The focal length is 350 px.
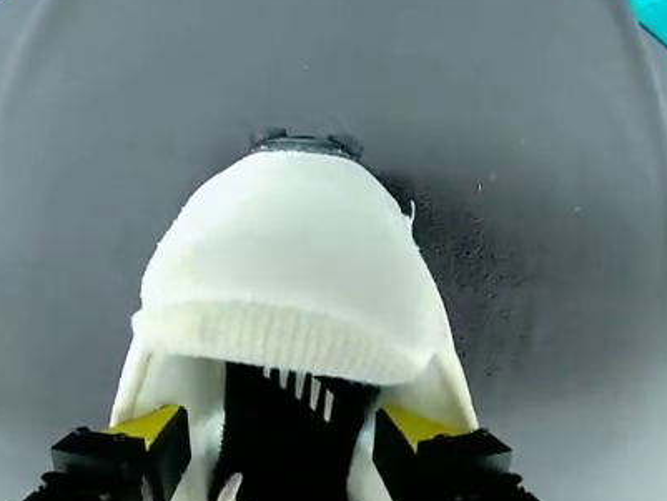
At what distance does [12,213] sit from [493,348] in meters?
0.279

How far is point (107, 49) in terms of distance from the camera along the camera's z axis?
0.432 feet

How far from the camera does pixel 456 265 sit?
0.156m

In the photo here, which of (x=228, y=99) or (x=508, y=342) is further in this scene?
(x=508, y=342)

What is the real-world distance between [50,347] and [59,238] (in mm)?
68

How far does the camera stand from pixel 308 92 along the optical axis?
143 mm

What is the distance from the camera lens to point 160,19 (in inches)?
5.20

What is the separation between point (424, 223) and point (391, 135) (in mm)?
41

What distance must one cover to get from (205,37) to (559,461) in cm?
34.1

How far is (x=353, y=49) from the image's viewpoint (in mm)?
141

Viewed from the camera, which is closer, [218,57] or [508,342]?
[218,57]

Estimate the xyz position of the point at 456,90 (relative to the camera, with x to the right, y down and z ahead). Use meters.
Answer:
(0.060, -0.075, 0.146)

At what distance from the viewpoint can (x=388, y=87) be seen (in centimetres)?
14.4

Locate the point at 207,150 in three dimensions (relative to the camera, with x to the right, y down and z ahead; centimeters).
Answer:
(-5.4, -4.5, 14.3)

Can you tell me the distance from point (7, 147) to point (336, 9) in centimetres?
19.9

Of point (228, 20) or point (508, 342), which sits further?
point (508, 342)

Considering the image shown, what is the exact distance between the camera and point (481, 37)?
14.3 centimetres

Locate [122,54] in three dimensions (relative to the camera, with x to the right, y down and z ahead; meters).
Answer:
(-0.101, -0.104, 0.133)

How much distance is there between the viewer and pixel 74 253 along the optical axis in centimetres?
14.5

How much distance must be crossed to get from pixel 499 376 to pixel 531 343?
0.025 m

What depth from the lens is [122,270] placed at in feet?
0.484
